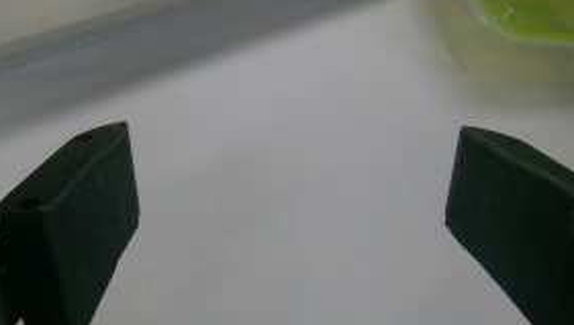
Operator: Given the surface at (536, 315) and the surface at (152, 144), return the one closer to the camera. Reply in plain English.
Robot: When the surface at (536, 315) and the surface at (152, 144) are compared by distance to the camera, the closer is the surface at (536, 315).
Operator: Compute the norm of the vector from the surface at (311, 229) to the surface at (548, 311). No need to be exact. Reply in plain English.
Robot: The actual distance between the surface at (311, 229) and the surface at (548, 311) is close to 15 cm.
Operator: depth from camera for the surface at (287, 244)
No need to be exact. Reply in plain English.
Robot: The surface at (287, 244) sits 22 cm from the camera.
